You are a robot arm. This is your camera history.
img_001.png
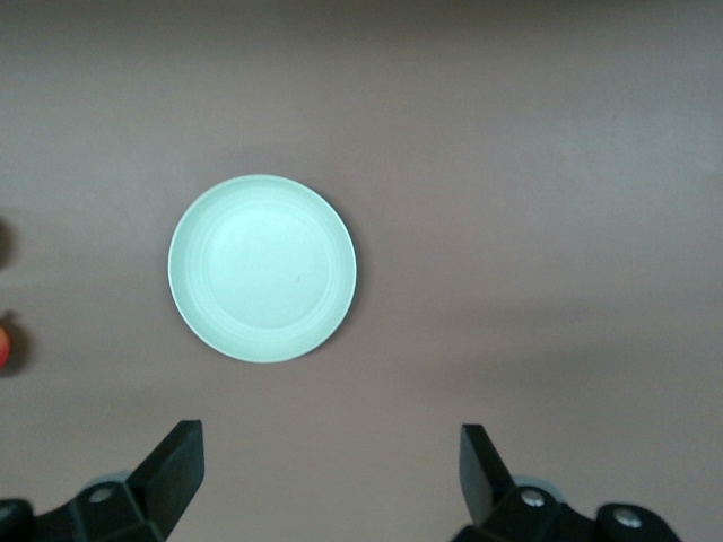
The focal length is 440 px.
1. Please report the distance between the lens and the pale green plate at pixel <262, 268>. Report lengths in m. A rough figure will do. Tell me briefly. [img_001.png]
0.55 m from the camera.
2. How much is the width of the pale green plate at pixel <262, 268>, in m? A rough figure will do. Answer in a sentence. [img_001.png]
That'd be about 0.23 m.
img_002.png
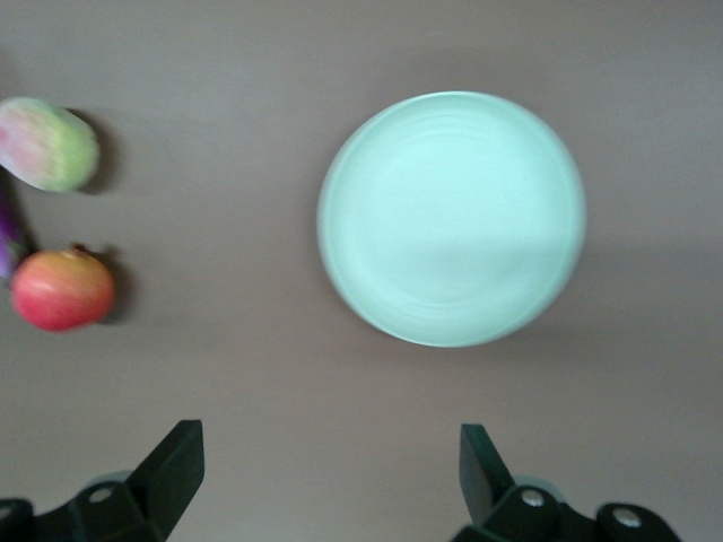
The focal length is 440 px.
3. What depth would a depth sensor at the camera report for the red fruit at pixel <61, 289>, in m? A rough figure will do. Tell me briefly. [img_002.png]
Depth: 0.38 m.
